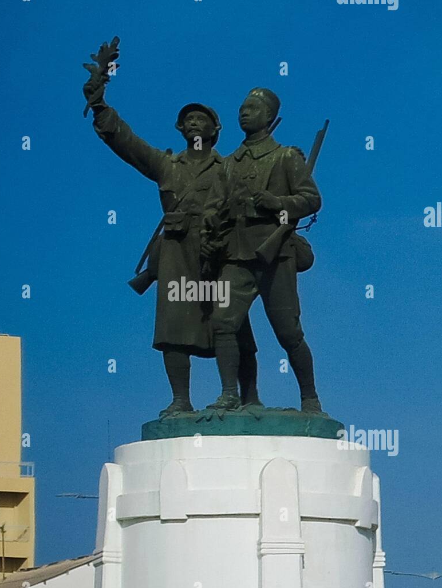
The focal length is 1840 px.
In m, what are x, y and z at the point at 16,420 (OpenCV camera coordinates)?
(-5.72, 3.55, 51.30)

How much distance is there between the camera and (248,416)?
20.0m

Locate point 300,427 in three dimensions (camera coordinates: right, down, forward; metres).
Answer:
(0.87, 1.46, 20.17)

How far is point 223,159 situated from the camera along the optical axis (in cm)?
2137

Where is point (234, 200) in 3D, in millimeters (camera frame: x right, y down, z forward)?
(151, -1054, 20644)

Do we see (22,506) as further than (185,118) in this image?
Yes

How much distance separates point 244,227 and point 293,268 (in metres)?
0.75

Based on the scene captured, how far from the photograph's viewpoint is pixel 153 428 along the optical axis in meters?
20.5

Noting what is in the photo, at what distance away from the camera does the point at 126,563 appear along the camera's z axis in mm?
20294

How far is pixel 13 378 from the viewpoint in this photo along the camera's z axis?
166ft

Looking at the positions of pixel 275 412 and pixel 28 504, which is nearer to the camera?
pixel 275 412

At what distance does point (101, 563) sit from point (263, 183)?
4659 mm

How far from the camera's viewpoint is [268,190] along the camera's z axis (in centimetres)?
2076

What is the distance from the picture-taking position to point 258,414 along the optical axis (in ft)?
65.9

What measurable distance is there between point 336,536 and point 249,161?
174 inches

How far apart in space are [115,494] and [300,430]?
2.24m

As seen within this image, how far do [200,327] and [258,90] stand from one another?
9.33 ft

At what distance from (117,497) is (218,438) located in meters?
1.51

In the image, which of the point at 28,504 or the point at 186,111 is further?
the point at 28,504

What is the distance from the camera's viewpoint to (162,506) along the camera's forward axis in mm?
19746

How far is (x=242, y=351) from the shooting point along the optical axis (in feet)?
68.8
